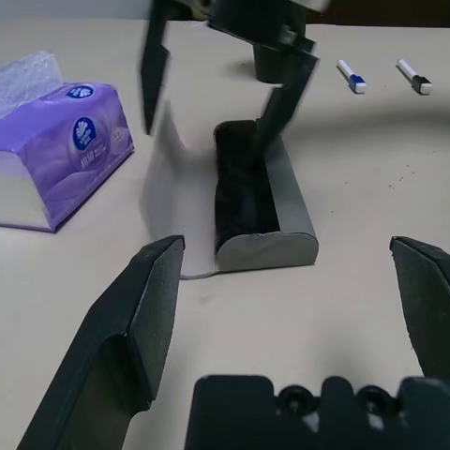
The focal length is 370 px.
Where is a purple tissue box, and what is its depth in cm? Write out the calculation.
Pixel: (34, 163)
Edge pixels: (16, 109), (68, 216)
Size in pixels = √((68 - 16)² + (216 - 109)²) = 119 px
Physical size ≈ 8.1 cm
Distance = focal length × physical size / size in pixels = 370 × 8.1 / 119 = 25.2 cm
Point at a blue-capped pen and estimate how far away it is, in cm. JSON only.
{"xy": [357, 83], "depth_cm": 42.1}
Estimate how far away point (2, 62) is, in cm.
63.1
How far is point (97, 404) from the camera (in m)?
0.070
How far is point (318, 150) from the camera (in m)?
0.325
